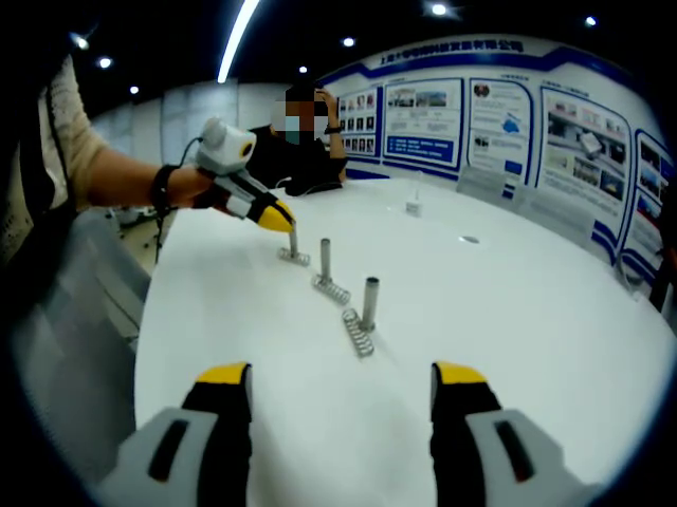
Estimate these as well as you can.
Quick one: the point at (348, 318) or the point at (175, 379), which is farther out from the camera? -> the point at (348, 318)
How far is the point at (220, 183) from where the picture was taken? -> 24.7 cm
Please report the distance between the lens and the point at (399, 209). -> 59.3 cm
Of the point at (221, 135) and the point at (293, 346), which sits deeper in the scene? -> the point at (221, 135)
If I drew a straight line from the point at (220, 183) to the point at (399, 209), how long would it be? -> 47.1 cm
